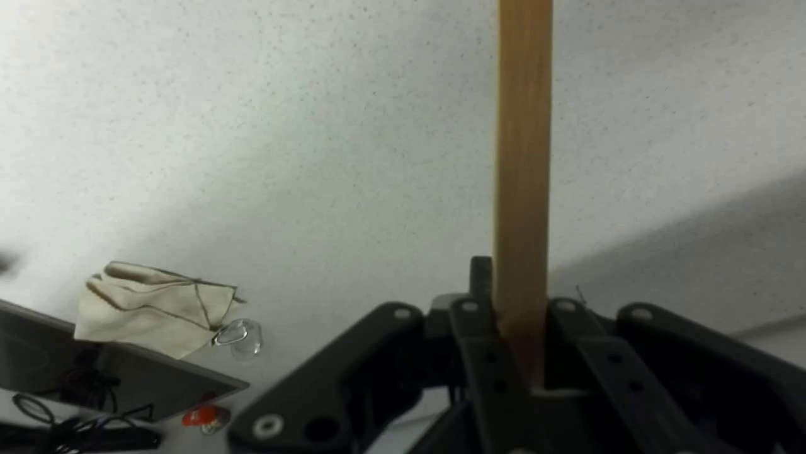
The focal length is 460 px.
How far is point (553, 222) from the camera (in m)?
0.45
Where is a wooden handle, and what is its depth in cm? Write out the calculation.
Location: (519, 134)
Edges: (495, 190), (548, 191)
Size in pixels = √((548 − 495)² + (191 − 190)²) = 53 px
Actual size ≈ 1.3 cm
Distance = focal length × actual size / size in pixels = 460 × 1.3 / 53 = 11.3 cm
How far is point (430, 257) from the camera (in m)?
0.49
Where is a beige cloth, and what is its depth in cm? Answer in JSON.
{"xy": [155, 309], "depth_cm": 54.6}
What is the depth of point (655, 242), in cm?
47.0
